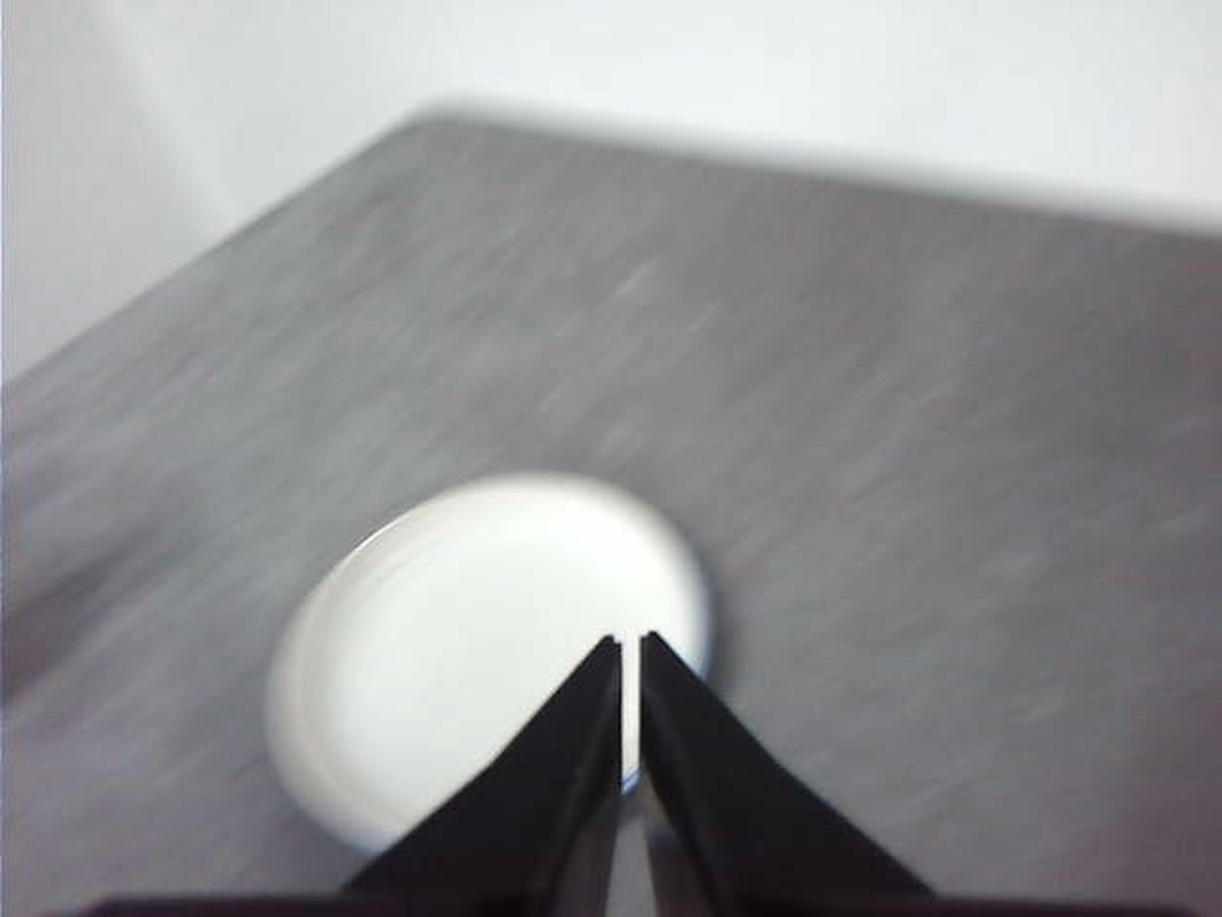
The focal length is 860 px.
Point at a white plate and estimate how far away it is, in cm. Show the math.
Position in the image: (430, 644)
Edges: (267, 708), (702, 592)
Size in the image = √((702 - 267)² + (708 - 592)²) = 450 px
True size ≈ 24.1 cm
Depth = focal length · true size / size in the image = 860 · 24.1 / 450 = 46.1 cm
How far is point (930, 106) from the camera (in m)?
0.688
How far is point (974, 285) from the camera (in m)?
0.629
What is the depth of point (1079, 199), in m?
0.672
